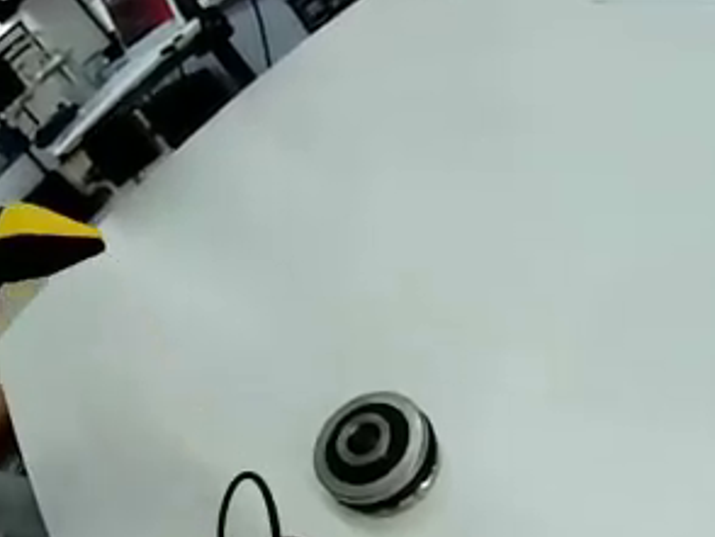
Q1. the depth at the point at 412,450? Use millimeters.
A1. About 158 millimeters.

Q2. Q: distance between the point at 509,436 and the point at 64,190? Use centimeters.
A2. About 343.9 centimeters.

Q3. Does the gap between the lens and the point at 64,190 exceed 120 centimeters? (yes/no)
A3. Yes.

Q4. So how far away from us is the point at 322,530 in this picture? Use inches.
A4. About 6.6 inches.

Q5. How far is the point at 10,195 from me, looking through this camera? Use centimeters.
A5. About 278.0 centimeters.

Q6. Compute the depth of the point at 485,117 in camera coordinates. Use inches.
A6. About 12.7 inches.

